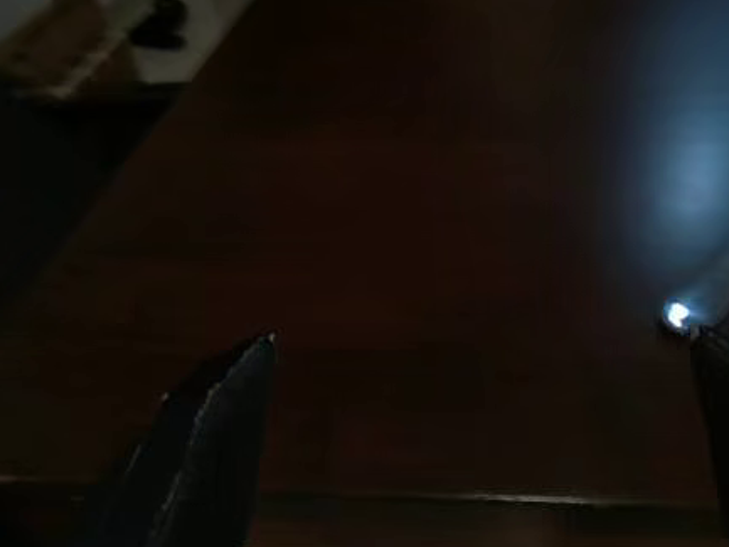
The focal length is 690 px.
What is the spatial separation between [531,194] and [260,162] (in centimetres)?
13.2

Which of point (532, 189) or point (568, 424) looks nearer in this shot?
point (568, 424)

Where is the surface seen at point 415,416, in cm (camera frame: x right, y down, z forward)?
(1.6, 4.4, 21.1)

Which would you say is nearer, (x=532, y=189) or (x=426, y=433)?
(x=426, y=433)

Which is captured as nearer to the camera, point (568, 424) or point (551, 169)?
point (568, 424)

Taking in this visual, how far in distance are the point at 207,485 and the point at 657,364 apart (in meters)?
0.168

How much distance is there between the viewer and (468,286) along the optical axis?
0.815 feet

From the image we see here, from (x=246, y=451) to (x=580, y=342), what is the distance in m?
0.150

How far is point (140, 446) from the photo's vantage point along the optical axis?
0.266 ft

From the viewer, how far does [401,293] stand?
0.826 ft

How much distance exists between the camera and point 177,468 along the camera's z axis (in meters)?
0.077

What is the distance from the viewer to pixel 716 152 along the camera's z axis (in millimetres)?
285

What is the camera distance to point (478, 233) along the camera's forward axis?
0.270 metres

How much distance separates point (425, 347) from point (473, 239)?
5.7 cm

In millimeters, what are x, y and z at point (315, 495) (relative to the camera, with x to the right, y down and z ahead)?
(-13, 63, 198)

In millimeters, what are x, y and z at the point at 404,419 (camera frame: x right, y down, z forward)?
(13, 45, 210)

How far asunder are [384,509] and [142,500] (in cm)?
13.4

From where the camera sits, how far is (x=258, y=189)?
0.318m

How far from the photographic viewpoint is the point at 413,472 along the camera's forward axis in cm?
19.7

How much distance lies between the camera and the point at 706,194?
0.869 feet

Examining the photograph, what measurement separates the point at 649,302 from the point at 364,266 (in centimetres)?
10.4
